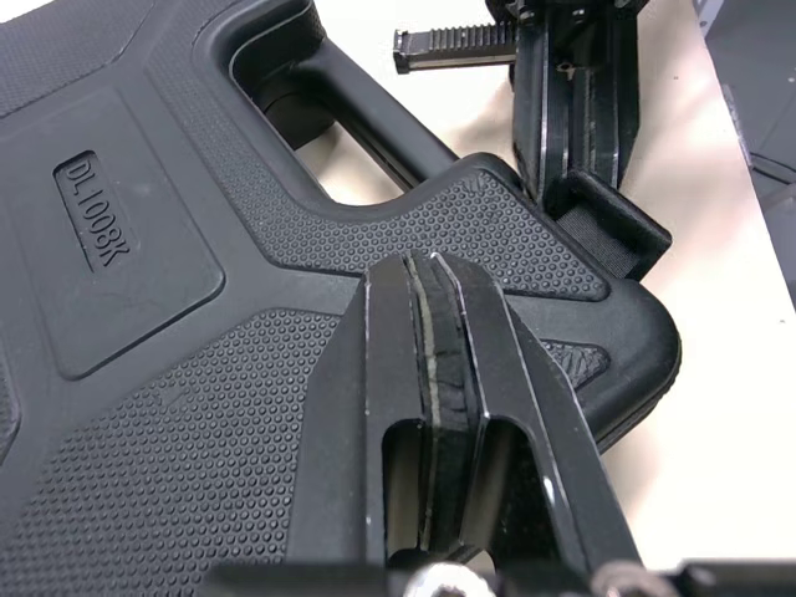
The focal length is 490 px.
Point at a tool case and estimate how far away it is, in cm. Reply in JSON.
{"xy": [187, 337], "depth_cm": 11.0}
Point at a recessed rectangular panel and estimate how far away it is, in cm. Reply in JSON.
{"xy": [118, 243], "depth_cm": 12.6}
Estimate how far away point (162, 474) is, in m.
0.097
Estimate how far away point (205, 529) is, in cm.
9.1
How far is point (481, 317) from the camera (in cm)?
6.8
